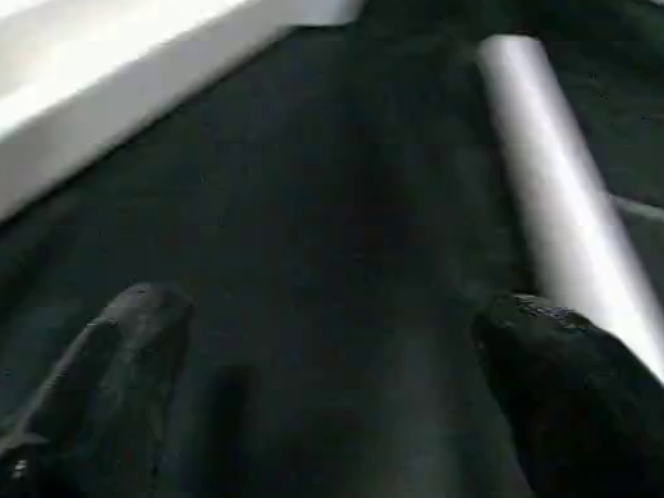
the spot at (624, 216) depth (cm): 28
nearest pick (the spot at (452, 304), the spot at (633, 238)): spot at (452, 304)
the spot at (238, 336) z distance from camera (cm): 17
